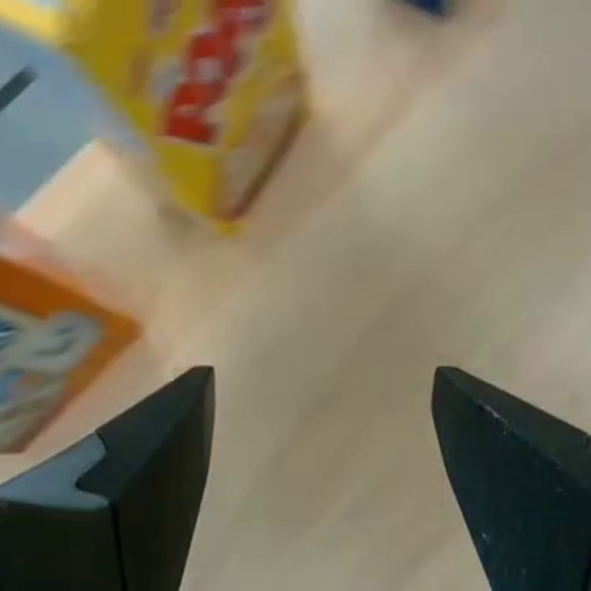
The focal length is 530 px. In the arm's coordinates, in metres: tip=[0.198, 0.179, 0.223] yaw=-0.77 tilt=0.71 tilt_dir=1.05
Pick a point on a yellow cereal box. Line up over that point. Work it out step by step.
Yellow cereal box: pixel (189, 63)
Spot straight below the gripper: (363, 433)
Error right in the image ≈ -0.036 m
Error up in the image ≈ 0.092 m
Image right, in the arm's axes = (cos(yaw), sin(yaw)) = (cos(-0.77), sin(-0.77)) = (0.718, -0.696)
Image up, in the arm's axes = (-sin(yaw), cos(yaw)) = (0.696, 0.718)
Move = error right × image right + error up × image up = -0.036 × (0.718, -0.696) + 0.092 × (0.696, 0.718) = (0.038, 0.091) m
Goal = tip + move = (0.198, 0.179) + (0.038, 0.091) = (0.236, 0.270) m
Distance to move = √(0.038² + 0.091²) = 0.099 m
Lined up already (within 0.02 m)? 0.099 ≥ 0.02, so no
